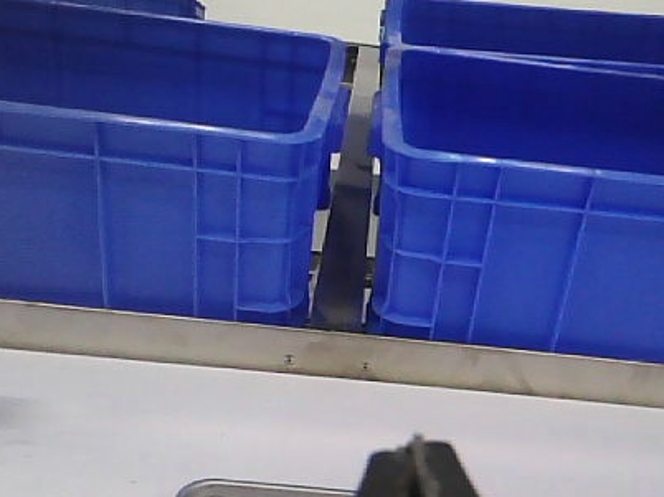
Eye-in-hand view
<question>How much distance separates the camera from point (628, 250)?
a) 111 cm
b) 222 cm
c) 55 cm</question>
<answer>c</answer>
<question>Does point (152, 111) appear deeper in the image than point (400, 402)?
a) Yes
b) No</question>
<answer>a</answer>
<question>Is point (146, 456) nearer the camera than point (180, 81) is?
a) No
b) Yes</question>
<answer>b</answer>
<question>Tell me the distance from the camera to point (104, 430).
a) 24 cm
b) 35 cm
c) 51 cm</question>
<answer>c</answer>
<question>Depth estimate for point (200, 184), please.
a) 56 cm
b) 27 cm
c) 39 cm</question>
<answer>a</answer>
